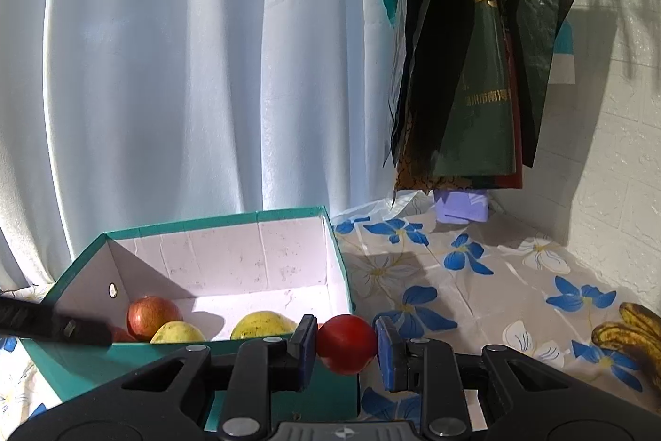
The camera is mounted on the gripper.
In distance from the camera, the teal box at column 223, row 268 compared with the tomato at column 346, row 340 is farther.
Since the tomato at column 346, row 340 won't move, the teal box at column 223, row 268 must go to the right in the image to meet it.
